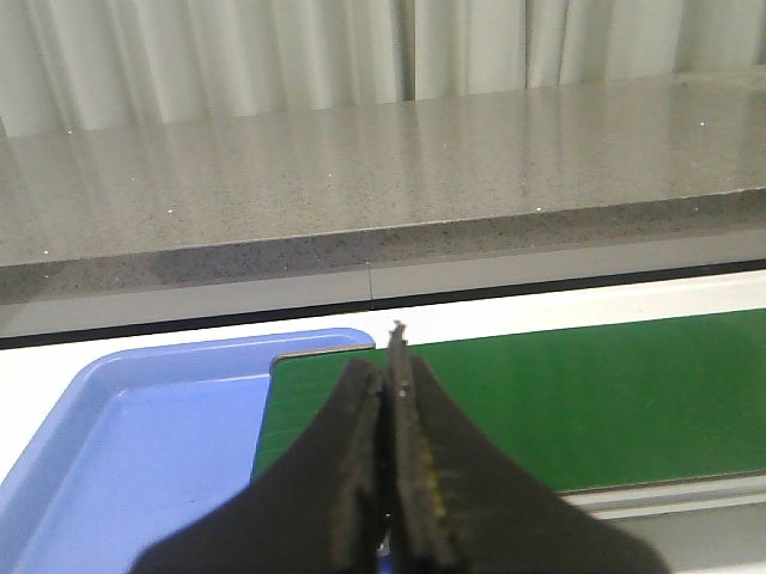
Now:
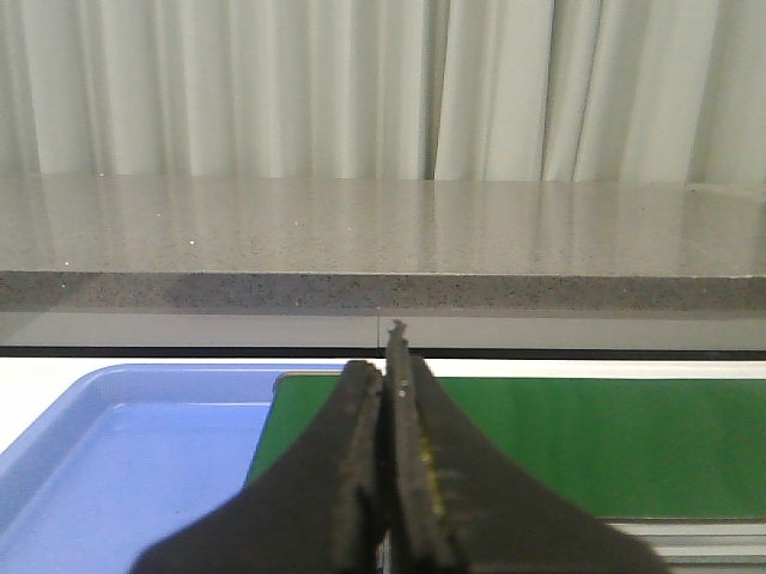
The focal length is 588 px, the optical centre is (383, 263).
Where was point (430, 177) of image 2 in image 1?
[410, 97]
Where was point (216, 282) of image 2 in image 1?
[200, 255]
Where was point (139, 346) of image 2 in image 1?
[134, 323]
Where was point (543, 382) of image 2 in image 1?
[535, 336]
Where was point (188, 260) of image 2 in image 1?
[169, 233]
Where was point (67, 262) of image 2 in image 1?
[46, 250]
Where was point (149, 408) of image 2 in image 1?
[152, 391]
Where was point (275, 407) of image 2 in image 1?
[274, 390]
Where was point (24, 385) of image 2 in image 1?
[27, 379]
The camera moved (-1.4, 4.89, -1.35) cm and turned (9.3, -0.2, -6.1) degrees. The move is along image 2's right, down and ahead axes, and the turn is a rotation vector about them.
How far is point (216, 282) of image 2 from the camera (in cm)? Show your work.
Same point in image 1: (200, 255)
Lens distortion: small
Corrected for the turn = (200, 255) rotated by (-9.3, 0.2, 6.1) degrees = (198, 331)
Shift in y = 331 - 282 = 49 px
Pixels from centre = 331 - 263 = 68 px
Depth = (focal length * move down - pixels from centre * move ahead) / shift = (588 * 4.89 - 68 * (-1.35)) / 49 = (2875.32 - (-91.8)) / 49 = 2967.12 / 49 = 60.6 cm
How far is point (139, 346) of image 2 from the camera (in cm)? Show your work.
Same point in image 1: (134, 323)
Lens distortion: small
Corrected for the turn = (134, 323) rotated by (-9.3, 0.2, 6.1) degrees = (120, 394)
Shift in y = 394 - 346 = 48 px
Pixels from centre = 394 - 263 = 131 px
Depth = (focal length * move down - pixels from centre * move ahead) / shift = (588 * 4.89 - 131 * (-1.35)) / 48 = (2875.32 - (-176.85)) / 48 = 3052.17 / 48 = 63.6 cm
